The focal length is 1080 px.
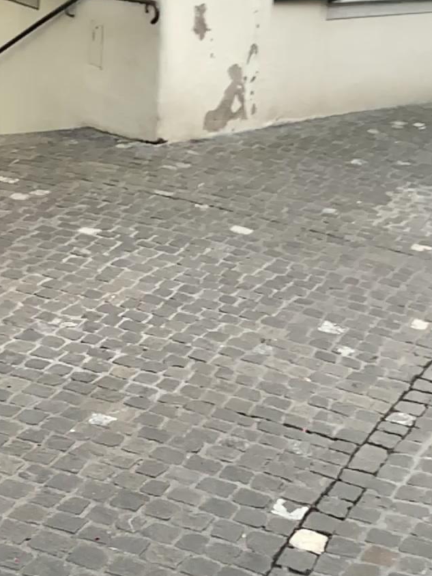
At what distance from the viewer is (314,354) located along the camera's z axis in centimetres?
443

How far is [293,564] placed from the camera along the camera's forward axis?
2.93 metres

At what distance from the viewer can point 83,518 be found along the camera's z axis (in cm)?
303

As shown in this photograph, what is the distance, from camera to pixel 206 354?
14.1ft
